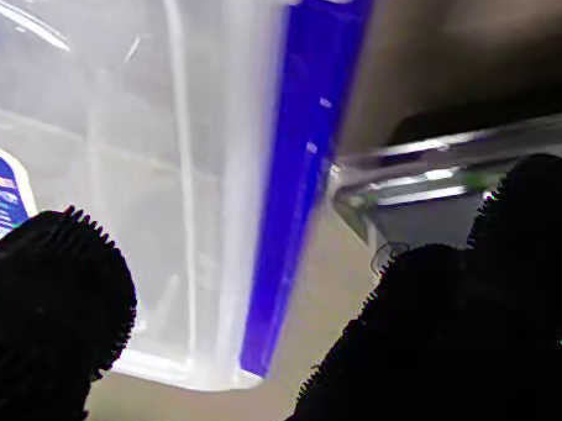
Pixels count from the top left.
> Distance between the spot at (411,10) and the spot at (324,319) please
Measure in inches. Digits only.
8.4
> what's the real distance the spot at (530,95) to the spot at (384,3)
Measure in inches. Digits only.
1.9
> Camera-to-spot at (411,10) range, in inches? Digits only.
6.7
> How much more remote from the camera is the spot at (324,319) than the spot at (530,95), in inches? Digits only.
6.8
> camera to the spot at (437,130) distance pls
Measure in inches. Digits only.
8.1
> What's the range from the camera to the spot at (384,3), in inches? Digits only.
6.7
